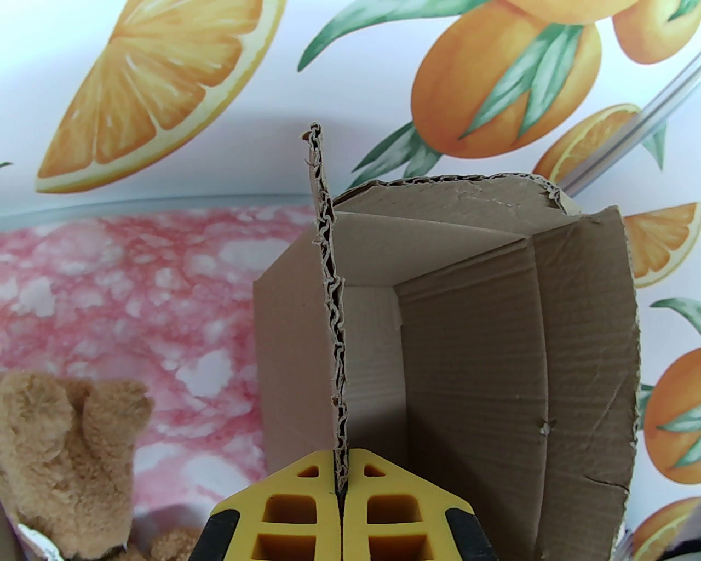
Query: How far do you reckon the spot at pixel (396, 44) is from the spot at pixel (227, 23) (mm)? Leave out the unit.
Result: 146
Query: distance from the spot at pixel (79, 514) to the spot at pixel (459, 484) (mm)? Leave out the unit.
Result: 258
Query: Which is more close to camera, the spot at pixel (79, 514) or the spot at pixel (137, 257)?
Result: spot at pixel (79, 514)
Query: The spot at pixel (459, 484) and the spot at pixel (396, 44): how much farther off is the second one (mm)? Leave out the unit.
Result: 37
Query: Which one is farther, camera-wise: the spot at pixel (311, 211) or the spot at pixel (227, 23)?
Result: spot at pixel (311, 211)
